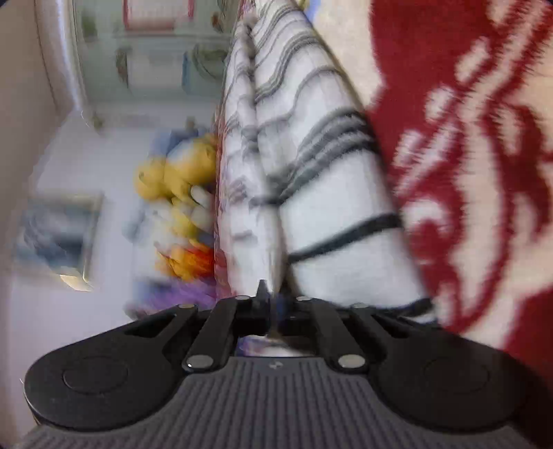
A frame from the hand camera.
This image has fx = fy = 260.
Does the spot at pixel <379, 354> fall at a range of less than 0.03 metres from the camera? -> No
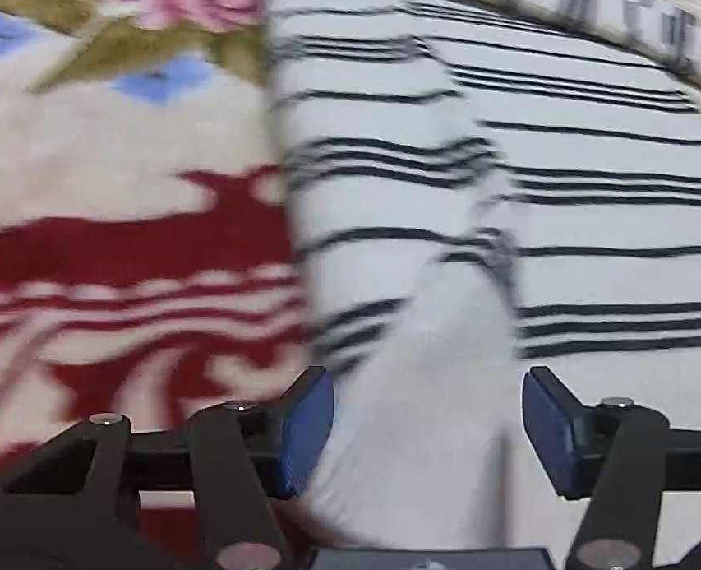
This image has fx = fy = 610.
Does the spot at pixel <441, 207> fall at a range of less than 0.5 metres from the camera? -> Yes
